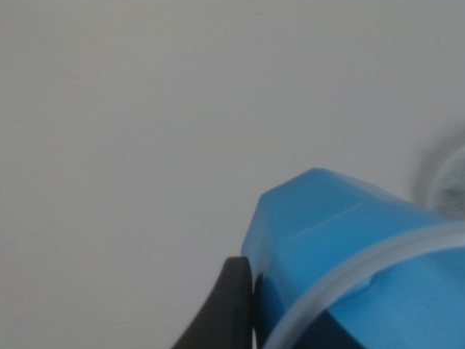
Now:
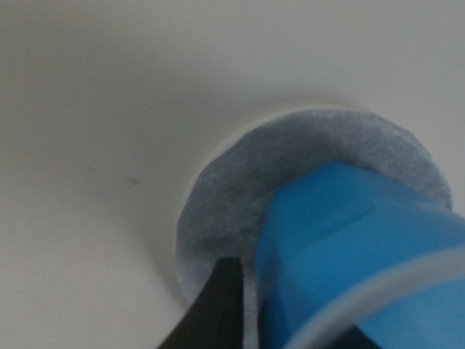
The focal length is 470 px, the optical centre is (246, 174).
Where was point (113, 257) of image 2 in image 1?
[413, 199]
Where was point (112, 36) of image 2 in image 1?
[445, 96]
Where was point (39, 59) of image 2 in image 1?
[412, 99]
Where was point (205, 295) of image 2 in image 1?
on the gripper
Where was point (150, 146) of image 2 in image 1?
[446, 148]
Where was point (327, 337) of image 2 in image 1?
on the gripper
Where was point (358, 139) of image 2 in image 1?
out of view
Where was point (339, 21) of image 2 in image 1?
out of view
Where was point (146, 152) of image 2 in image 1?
[444, 151]
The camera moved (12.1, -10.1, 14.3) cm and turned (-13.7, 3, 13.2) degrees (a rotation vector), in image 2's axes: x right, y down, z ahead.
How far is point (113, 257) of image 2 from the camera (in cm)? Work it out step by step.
In image 1: (413, 199)
Lens distortion: small
Without the rotation = (413, 199) rotated by (13.7, -3, -13.2) degrees = (378, 50)
Shift in x = 378 - 113 = 265 px
Pixels from centre = 378 - 246 = 132 px
Depth = (focal length * move right - pixels from centre * move ahead) / shift = (470 * 12.1 - 132 * 14.3) / 265 = (5687 - 1887.6) / 265 = 3799.4 / 265 = 14.3 cm
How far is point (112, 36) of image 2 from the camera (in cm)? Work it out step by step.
In image 1: (445, 96)
Lens distortion: small
Without the rotation = (445, 96) rotated by (13.7, -3, -13.2) degrees = (394, -68)
Shift in x = 394 - 112 = 282 px
Pixels from centre = 394 - 246 = 148 px
Depth = (focal length * move right - pixels from centre * move ahead) / shift = (470 * 12.1 - 148 * 14.3) / 282 = (5687 - 2116.4) / 282 = 3570.6 / 282 = 12.7 cm
